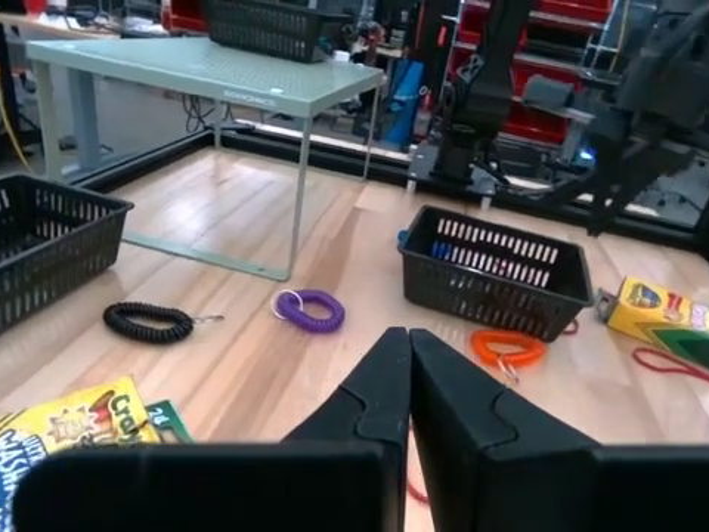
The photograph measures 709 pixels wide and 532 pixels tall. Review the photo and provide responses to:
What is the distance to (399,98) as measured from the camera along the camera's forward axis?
351.5 centimetres

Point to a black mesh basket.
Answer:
(495, 274)

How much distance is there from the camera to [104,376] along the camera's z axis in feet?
0.947

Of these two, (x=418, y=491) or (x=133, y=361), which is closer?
(x=418, y=491)

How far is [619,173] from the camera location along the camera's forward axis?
0.351 meters

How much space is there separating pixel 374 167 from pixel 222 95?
36.6 cm

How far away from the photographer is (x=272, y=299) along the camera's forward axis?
0.390 metres

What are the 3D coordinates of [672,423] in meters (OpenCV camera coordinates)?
(0.224, 0.111, 0.327)

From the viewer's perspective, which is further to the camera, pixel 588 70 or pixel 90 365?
pixel 588 70

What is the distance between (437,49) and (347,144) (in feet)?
10.786

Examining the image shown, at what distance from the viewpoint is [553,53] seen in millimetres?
3439

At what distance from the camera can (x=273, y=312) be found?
0.374 metres

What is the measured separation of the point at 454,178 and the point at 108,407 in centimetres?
54.8

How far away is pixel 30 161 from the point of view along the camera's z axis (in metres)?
2.566

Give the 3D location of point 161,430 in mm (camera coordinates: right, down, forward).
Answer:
(-104, 89, 259)

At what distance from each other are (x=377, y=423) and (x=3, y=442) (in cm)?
22.7

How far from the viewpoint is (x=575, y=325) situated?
425mm

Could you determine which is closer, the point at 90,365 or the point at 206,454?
the point at 206,454
